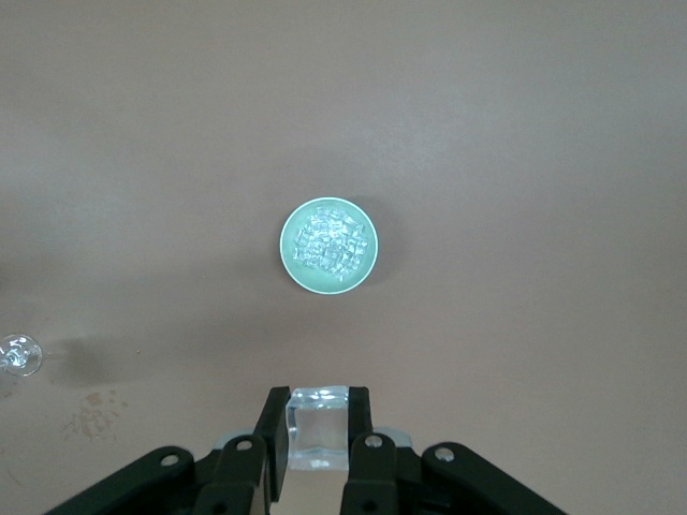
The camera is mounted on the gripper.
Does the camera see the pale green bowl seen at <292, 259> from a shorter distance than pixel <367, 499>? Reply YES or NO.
NO

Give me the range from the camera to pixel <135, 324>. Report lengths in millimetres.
646 mm

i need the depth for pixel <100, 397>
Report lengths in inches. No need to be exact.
26 in

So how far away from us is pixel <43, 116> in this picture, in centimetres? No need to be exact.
60 cm

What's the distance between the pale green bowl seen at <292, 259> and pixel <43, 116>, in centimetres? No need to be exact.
42 cm

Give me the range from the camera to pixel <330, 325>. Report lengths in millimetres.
641 mm

